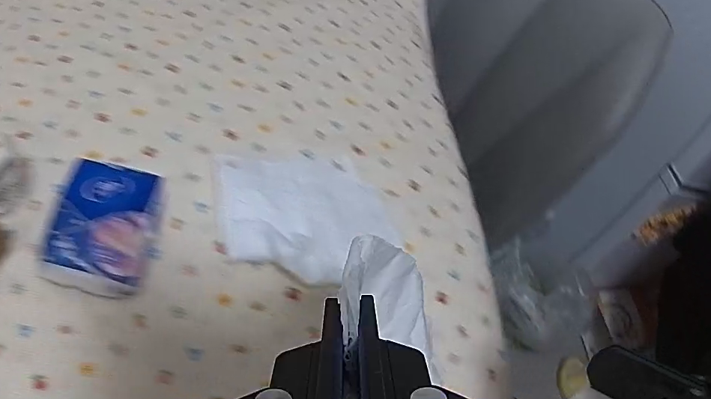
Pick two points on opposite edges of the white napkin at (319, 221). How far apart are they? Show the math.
Actual size ≈ 10.7 cm
Edge pixels: (218, 220), (392, 223)
Apparent size = √((392 - 218)² + (223 - 220)²) = 174 px
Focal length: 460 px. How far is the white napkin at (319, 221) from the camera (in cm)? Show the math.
Distance = focal length · actual size / apparent size = 460 · 10.7 / 174 = 28.3 cm
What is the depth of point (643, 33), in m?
0.475
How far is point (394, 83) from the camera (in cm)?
39.5
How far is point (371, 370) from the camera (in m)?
0.091
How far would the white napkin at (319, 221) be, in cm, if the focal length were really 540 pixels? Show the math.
Distance = focal length · actual size / apparent size = 540 · 10.7 / 174 = 33.2 cm
